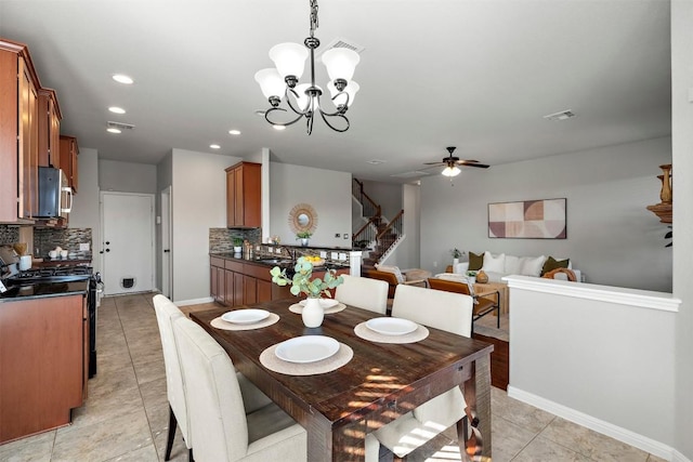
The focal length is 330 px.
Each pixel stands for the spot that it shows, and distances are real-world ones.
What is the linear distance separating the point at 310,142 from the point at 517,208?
4.32 meters

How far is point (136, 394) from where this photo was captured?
2648 millimetres

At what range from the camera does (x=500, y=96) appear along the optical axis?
11.1ft

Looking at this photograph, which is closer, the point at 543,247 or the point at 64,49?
the point at 64,49

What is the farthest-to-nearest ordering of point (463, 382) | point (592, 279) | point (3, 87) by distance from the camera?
point (592, 279) > point (3, 87) > point (463, 382)

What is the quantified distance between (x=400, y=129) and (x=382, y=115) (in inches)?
24.1

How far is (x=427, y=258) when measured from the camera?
835cm

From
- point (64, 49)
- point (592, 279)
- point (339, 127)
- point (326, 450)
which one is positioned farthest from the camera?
point (592, 279)

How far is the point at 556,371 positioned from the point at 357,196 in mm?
7932

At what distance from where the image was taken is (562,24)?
218cm

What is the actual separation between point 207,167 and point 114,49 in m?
3.46

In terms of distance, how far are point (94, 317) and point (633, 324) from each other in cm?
429

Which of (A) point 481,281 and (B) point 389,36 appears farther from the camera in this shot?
(A) point 481,281

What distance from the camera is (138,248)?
6.66m

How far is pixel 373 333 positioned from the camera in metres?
1.70

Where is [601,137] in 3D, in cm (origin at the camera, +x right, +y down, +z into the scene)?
(379, -138, 492)

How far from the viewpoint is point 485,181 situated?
7.19 meters

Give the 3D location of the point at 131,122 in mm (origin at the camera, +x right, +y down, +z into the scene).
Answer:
(-2676, -1348, 4125)

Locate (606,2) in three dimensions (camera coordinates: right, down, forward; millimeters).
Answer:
(1553, -1362, 1976)

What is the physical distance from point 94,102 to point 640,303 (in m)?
4.99

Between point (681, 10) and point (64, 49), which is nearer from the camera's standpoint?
point (681, 10)

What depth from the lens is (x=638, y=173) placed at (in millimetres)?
5176

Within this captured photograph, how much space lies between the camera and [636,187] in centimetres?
521
